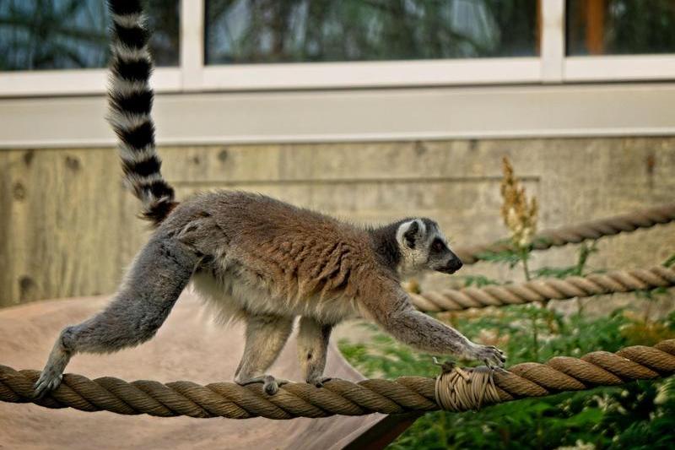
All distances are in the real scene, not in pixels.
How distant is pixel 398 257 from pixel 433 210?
6.54 meters

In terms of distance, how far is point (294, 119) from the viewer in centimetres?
1529

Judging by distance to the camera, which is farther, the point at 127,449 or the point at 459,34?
the point at 459,34

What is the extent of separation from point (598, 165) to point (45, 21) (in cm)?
460

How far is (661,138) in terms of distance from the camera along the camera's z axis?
1469 centimetres

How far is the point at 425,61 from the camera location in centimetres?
1556

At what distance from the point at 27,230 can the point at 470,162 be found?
3279 mm

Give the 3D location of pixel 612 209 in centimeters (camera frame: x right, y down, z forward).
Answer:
(188, -10, 1473)

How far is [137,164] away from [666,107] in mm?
7045

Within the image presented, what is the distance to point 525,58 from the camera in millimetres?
15305

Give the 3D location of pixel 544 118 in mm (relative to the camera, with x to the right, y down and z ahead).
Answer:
(1435, -736, 14953)

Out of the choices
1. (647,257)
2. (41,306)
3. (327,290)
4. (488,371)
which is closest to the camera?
(488,371)

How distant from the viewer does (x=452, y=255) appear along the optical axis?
878 cm

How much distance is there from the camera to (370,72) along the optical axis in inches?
611

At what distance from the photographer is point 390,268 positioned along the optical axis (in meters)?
8.25

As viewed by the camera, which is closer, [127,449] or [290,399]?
[290,399]

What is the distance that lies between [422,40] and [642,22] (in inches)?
63.1

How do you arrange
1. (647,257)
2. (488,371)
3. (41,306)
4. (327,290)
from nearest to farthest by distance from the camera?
(488,371)
(327,290)
(41,306)
(647,257)

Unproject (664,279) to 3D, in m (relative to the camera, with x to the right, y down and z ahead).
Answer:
(1.55, 0.26, 10.21)

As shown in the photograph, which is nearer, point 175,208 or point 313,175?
point 175,208

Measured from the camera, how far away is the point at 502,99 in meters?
15.0

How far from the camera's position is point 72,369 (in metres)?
9.68

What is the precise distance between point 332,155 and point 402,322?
303 inches
